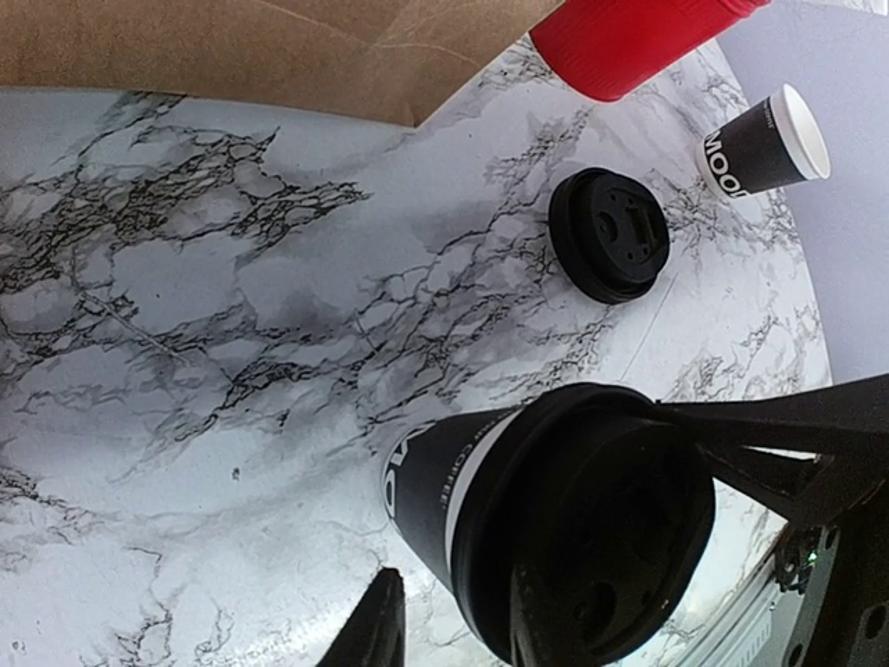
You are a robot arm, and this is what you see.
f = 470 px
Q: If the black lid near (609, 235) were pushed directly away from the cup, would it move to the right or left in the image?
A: Left.
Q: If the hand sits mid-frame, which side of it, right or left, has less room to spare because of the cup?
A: Right.
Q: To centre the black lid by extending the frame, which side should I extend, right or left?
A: Right.
